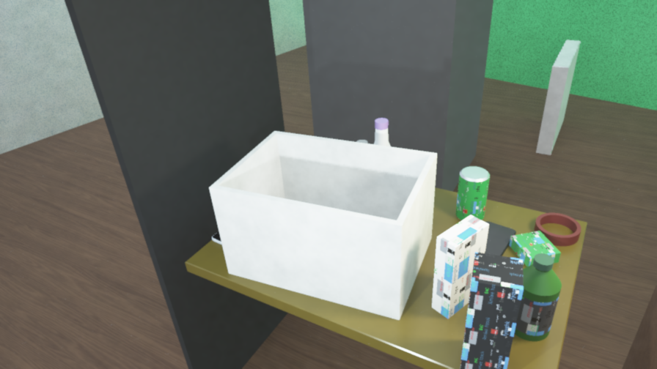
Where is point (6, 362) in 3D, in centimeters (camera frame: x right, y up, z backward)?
(-110.1, -60.7, -162.6)

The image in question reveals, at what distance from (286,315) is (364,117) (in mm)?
945

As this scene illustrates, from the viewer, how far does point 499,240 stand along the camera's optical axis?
1054 mm

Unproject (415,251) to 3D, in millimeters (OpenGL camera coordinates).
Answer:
(169, -131, -926)

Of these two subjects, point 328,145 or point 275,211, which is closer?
point 275,211

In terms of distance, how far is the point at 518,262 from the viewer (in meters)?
0.709

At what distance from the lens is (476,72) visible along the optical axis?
2.220 metres

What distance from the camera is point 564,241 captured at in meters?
1.029

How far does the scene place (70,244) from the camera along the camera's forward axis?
7.131ft

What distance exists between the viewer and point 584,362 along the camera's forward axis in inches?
58.49

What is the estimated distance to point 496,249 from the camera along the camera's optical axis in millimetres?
1030

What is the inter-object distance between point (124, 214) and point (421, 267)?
181.1 centimetres

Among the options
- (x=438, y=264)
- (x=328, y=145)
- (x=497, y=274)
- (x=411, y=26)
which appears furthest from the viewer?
(x=411, y=26)

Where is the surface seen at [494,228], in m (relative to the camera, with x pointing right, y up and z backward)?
(0.380, -0.102, -1.090)

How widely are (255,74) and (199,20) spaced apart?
0.796 feet

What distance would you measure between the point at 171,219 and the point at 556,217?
896 mm

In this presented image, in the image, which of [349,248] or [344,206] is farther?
[344,206]

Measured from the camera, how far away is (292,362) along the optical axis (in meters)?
1.555

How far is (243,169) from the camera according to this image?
0.992 metres

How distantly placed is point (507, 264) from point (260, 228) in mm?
447

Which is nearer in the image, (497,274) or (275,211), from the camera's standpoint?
(497,274)

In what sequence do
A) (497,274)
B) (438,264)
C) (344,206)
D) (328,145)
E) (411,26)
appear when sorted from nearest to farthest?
(497,274) < (438,264) < (328,145) < (344,206) < (411,26)

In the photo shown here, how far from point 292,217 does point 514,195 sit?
5.633 ft
